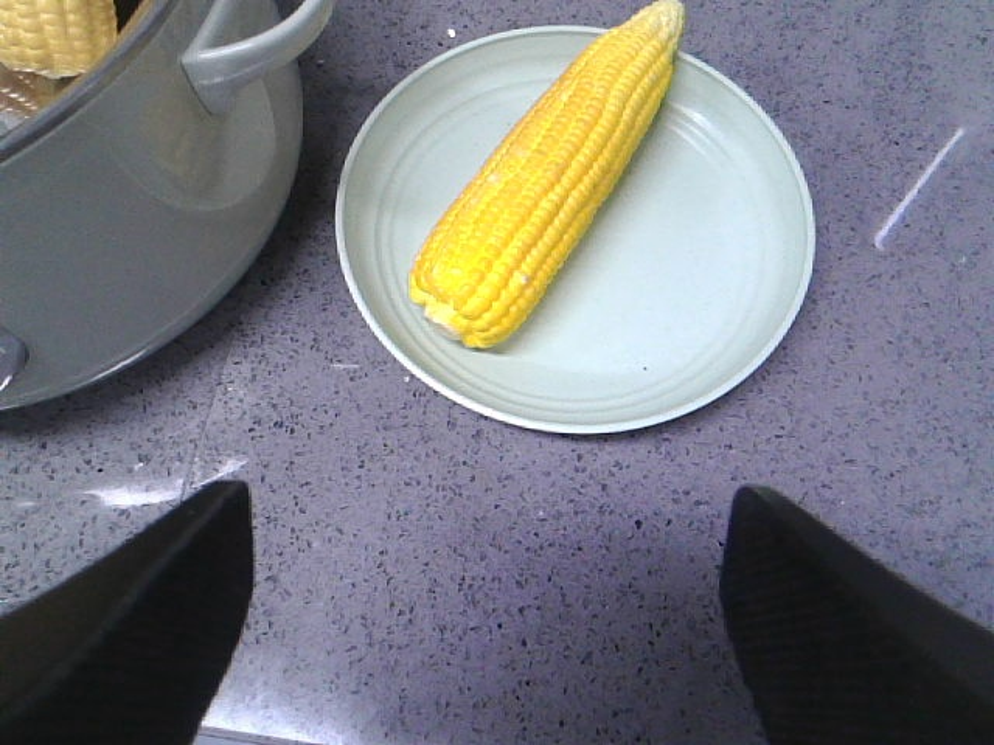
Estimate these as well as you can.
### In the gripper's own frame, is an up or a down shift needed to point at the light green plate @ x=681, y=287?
down

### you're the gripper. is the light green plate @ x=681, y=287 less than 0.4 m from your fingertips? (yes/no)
yes

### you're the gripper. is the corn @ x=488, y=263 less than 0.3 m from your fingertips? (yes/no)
yes

